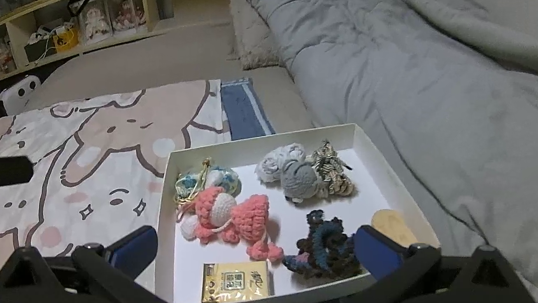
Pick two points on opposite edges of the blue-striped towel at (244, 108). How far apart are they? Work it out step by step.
Real span ≈ 8.0 cm
Edge pixels: (226, 113), (261, 104)
Span in pixels = √((261 − 226)² + (113 − 104)²) = 36 px
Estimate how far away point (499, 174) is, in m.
0.26
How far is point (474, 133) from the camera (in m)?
0.32
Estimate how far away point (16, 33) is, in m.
1.01
